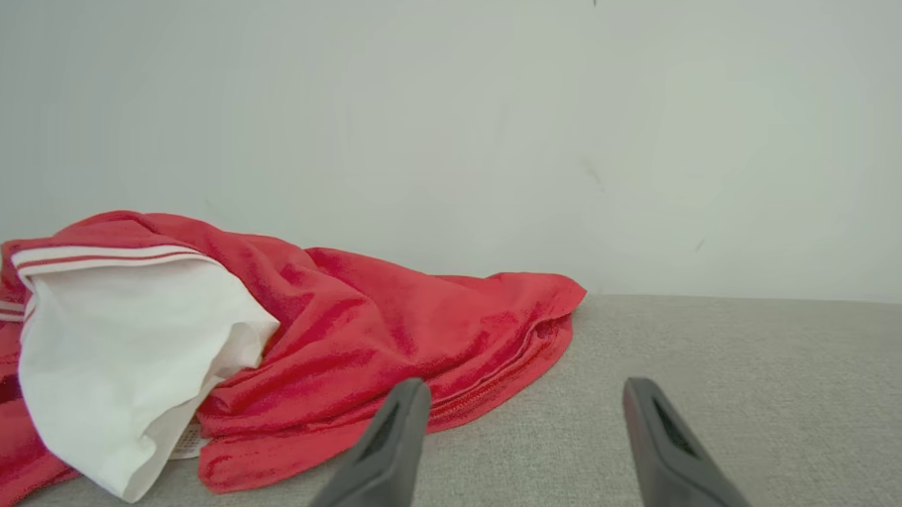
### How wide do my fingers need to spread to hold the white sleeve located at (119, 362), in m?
0.102

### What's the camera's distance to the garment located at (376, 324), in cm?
27.1

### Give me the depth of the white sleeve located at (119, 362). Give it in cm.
22.7

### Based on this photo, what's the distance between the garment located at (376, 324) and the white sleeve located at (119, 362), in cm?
12.0

